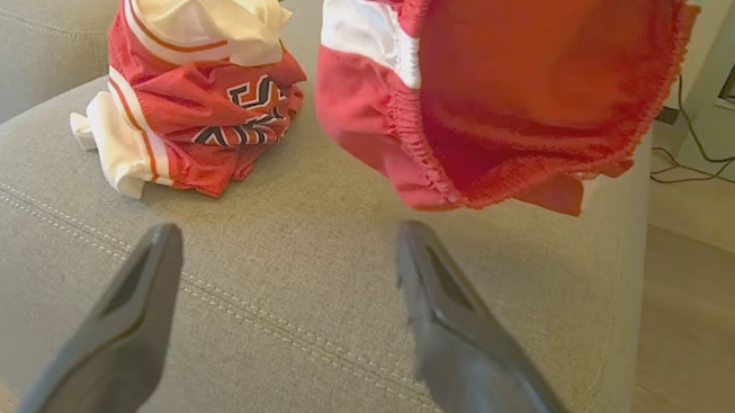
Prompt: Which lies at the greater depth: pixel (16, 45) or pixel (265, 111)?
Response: pixel (16, 45)

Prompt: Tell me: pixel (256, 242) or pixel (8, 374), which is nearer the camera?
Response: pixel (256, 242)

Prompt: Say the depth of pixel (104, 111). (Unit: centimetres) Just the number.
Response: 38.8

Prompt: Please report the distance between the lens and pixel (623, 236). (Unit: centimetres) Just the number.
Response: 46.2

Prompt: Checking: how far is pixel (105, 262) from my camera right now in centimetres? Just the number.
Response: 37.2

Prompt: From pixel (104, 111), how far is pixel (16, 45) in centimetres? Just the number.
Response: 41.5

